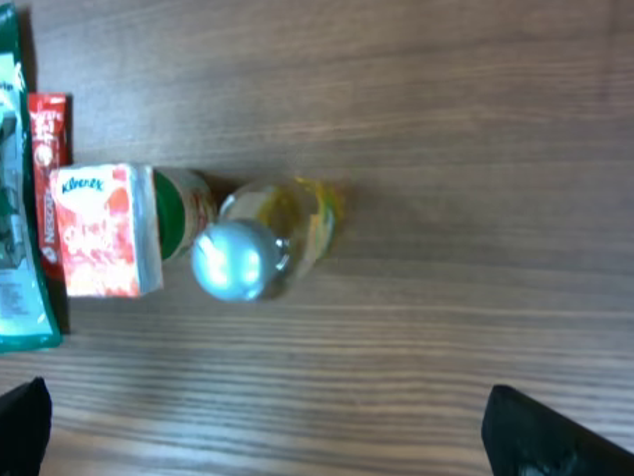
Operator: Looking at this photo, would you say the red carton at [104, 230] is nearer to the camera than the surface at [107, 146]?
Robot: Yes.
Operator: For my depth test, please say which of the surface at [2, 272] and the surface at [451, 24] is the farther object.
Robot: The surface at [2, 272].
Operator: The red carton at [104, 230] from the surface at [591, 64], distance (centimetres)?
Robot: 30.0 cm.
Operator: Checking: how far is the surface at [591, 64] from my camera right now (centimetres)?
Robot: 28.8 cm.
